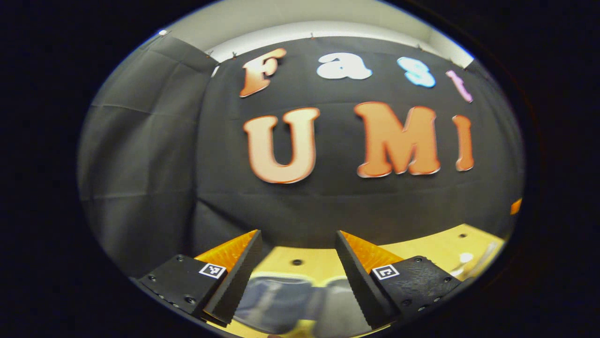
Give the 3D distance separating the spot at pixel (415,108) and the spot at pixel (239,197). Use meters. around 0.920 m
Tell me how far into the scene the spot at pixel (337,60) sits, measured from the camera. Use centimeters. around 49.3 cm
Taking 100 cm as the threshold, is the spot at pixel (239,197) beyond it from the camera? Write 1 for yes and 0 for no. 0
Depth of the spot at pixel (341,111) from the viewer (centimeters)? around 51.9 cm
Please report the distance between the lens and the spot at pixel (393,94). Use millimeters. around 461 mm
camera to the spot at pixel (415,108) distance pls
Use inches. around 17.3 in
